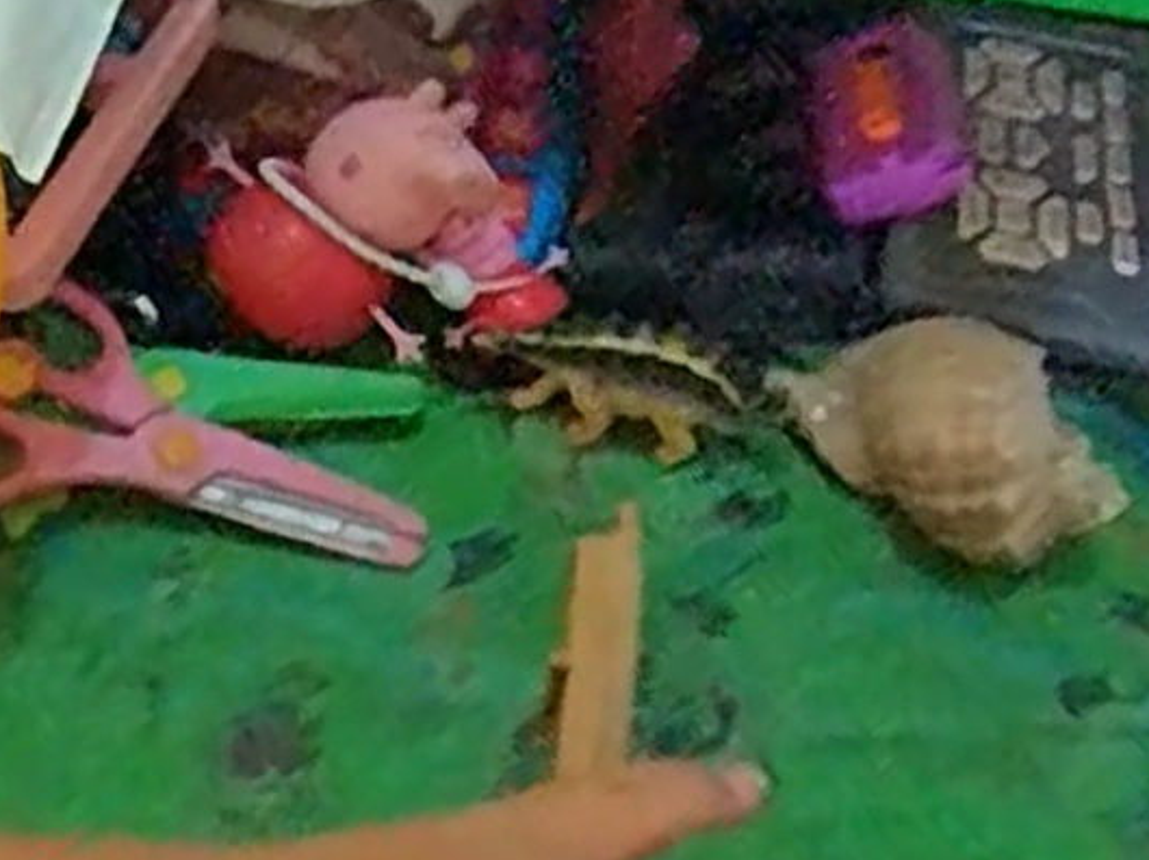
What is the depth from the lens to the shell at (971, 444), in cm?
41.8
